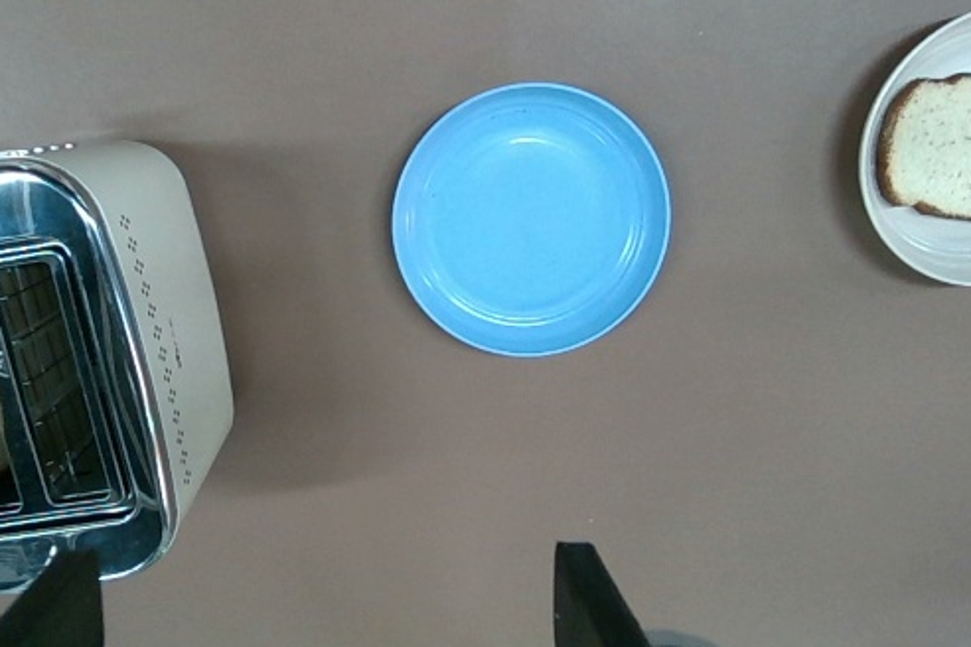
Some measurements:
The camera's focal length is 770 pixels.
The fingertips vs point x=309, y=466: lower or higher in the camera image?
lower
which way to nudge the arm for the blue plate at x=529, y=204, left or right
right
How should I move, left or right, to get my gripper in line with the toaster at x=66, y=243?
left
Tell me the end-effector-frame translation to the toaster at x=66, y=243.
left: 0.153 meters, up: 0.056 meters, forward: 0.236 meters
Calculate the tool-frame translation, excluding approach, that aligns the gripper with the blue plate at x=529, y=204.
right: 0.118 meters, up: 0.076 meters
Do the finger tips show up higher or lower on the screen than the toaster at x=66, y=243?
lower
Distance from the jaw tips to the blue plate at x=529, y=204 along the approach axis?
0.405 meters
